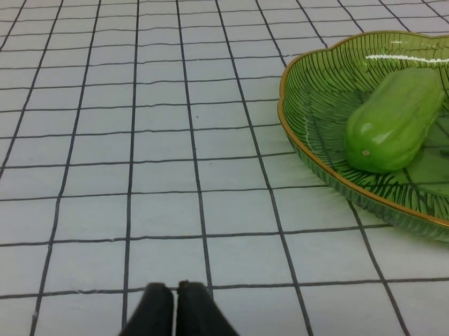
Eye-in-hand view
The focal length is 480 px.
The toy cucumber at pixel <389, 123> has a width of 4 cm.
